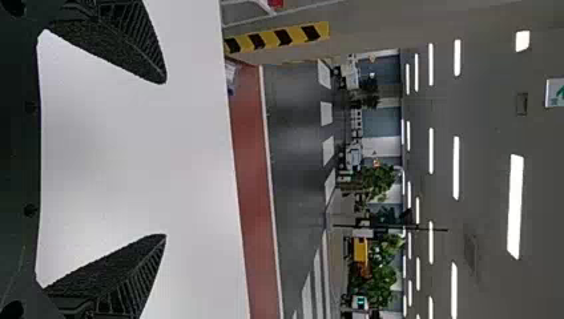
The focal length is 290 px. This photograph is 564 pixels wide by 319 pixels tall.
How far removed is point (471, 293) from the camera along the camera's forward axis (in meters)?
5.044

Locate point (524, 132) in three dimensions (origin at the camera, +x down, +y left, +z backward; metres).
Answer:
(-0.293, -2.727, -3.204)

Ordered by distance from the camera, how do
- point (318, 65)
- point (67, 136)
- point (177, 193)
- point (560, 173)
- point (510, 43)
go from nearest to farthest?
point (67, 136) → point (177, 193) → point (560, 173) → point (510, 43) → point (318, 65)

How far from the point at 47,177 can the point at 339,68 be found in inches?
353.44

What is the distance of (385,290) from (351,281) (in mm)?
1125

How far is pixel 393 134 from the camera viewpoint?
11.458 meters

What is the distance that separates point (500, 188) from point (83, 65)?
4793mm

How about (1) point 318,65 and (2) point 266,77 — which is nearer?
(2) point 266,77

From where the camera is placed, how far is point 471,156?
16.101ft

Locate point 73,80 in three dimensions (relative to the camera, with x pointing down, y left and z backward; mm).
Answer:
(-64, 170, -233)

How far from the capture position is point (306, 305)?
456.2 centimetres

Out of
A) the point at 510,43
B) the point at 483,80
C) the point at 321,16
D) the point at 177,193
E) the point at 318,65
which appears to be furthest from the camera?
the point at 318,65

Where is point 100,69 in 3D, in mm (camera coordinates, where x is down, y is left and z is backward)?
(-80, 163, -256)

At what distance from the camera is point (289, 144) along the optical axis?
4.051 metres

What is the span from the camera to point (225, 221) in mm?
464

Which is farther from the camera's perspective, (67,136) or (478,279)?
(478,279)

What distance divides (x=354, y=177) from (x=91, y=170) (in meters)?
9.302

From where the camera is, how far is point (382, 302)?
923.9 centimetres

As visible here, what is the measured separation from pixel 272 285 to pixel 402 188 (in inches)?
350.78

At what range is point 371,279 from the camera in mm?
9743

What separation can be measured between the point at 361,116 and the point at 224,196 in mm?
11839

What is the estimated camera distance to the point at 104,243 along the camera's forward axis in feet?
0.845

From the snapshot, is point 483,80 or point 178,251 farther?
point 483,80
